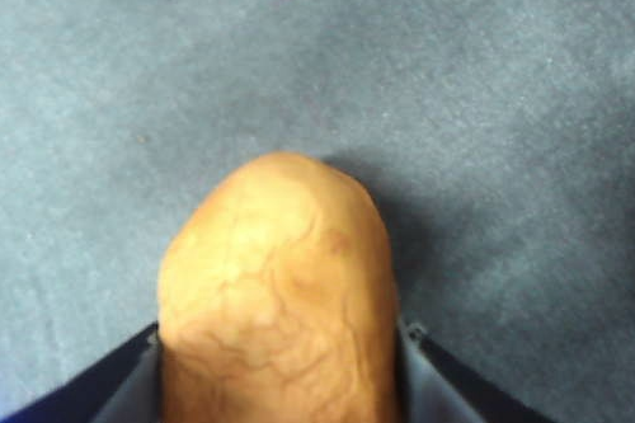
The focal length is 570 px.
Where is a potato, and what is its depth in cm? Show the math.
Position in the image: (277, 297)
Opposite edges: (163, 346), (394, 338)
Span in the image = sqrt((394 - 163)^2 + (346 - 338)^2) = 231 px
Physical span: about 4.6 cm
Distance = focal length * physical span / span in the image = 570 * 4.6 / 231 = 11.4 cm
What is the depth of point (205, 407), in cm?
10.5
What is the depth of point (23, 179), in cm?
16.4
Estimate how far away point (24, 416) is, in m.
0.09
